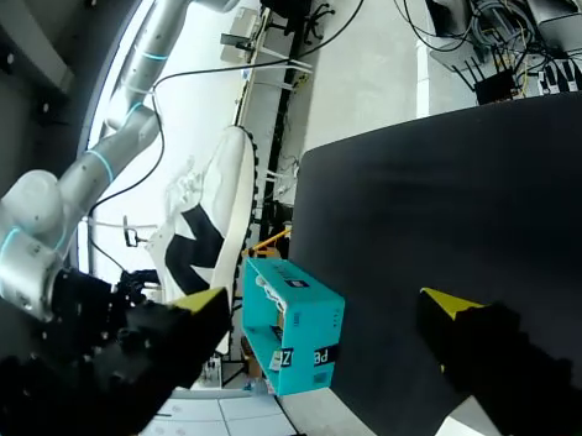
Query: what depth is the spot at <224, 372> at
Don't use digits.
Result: eleven feet
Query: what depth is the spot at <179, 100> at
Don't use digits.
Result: ten feet
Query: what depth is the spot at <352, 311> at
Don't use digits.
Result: two feet
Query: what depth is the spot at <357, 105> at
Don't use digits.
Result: six feet
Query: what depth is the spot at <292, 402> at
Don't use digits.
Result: eight feet
